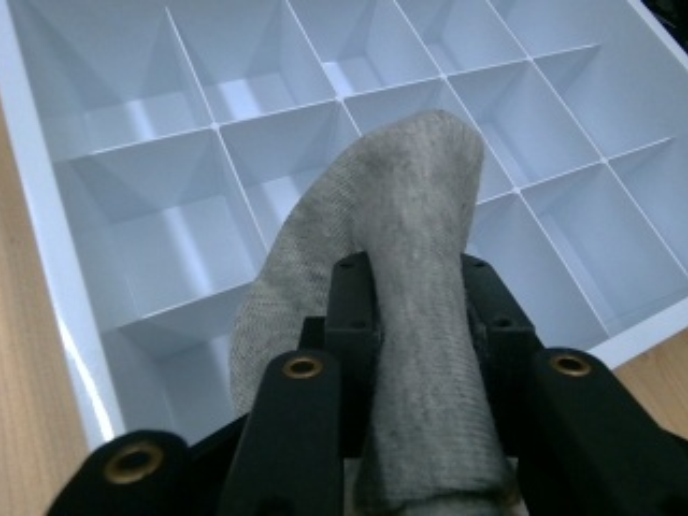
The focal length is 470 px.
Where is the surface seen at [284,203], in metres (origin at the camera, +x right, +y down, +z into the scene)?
(-0.031, -0.029, 0.253)

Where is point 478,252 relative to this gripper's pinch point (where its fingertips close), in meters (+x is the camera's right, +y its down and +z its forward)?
(0.060, -0.009, 0.146)

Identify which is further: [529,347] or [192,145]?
[192,145]

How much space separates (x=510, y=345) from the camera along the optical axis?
0.075 metres

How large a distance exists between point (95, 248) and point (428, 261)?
5.57 inches

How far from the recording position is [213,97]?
276mm

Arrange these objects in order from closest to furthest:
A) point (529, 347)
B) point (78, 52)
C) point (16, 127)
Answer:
1. point (529, 347)
2. point (16, 127)
3. point (78, 52)

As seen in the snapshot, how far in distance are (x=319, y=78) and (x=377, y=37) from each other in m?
0.075

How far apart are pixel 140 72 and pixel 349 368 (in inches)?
9.33

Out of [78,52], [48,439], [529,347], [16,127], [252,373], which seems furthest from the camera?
[78,52]

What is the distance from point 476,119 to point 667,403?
194mm

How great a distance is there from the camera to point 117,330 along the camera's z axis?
16.1 centimetres

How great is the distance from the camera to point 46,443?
0.636 ft

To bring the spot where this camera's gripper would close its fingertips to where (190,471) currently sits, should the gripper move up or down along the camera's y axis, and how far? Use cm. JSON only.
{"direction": "down", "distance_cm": 2.1}

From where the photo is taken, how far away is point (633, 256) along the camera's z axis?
232 millimetres

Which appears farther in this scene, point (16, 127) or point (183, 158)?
point (183, 158)

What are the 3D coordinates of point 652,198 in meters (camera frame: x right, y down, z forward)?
(0.185, -0.035, 0.268)

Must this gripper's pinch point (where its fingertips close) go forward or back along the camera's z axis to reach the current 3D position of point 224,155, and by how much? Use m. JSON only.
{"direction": "forward", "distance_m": 0.091}

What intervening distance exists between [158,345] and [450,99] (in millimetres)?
182

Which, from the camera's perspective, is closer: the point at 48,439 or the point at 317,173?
the point at 48,439

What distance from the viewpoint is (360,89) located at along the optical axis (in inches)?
11.61

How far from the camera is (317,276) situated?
0.395ft

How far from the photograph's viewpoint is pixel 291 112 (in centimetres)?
21.5

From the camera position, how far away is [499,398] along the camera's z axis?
0.249 feet

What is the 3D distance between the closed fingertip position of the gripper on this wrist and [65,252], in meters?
0.105

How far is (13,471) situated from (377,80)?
27.1 centimetres

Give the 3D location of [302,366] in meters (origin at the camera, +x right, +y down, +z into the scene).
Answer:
(-0.006, 0.017, 0.072)
